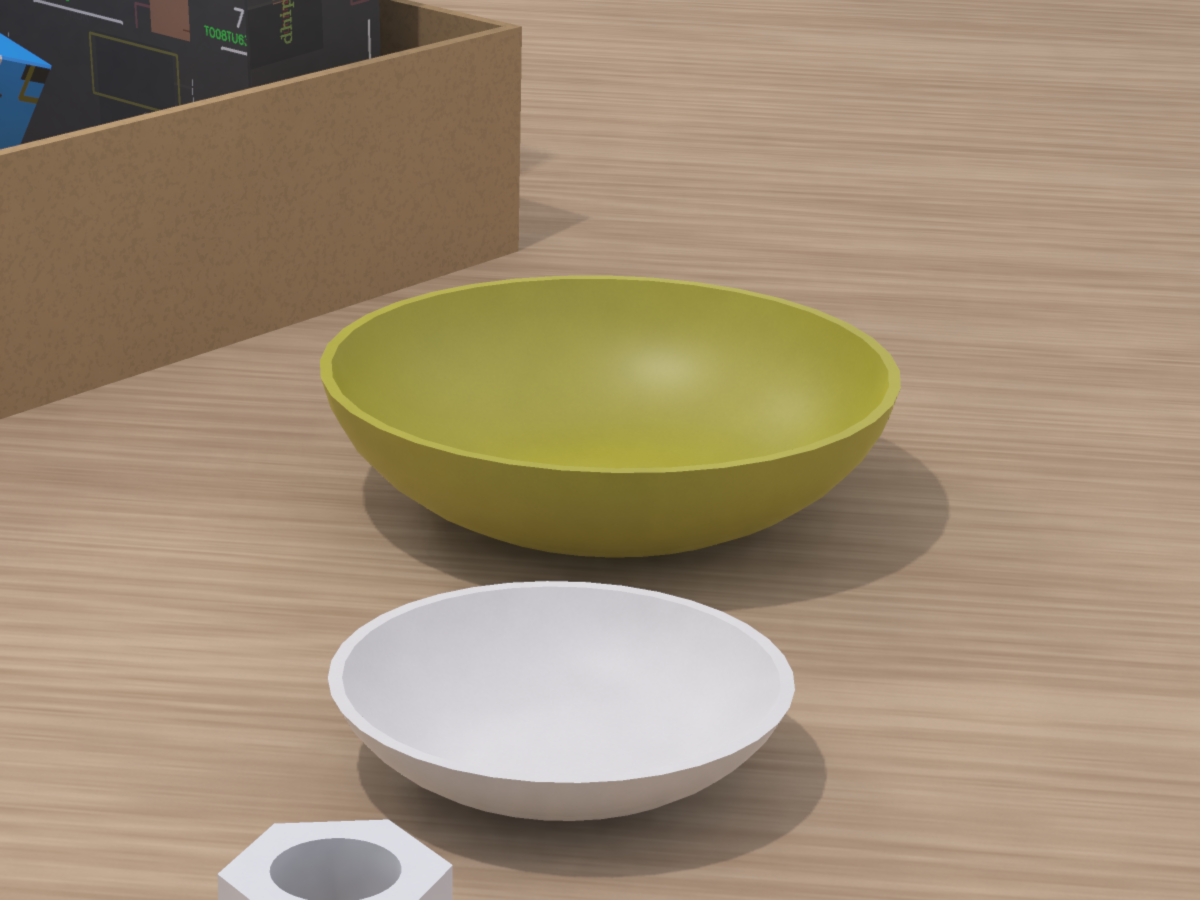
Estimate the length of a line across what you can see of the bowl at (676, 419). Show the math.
Actual size ≈ 13.7 cm
Endpoints: (330, 404), (883, 428)
Size in the image = √((883 - 330)² + (428 - 404)²) = 554 px
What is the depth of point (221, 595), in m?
0.758
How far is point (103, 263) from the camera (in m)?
0.880
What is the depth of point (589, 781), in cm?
62.3
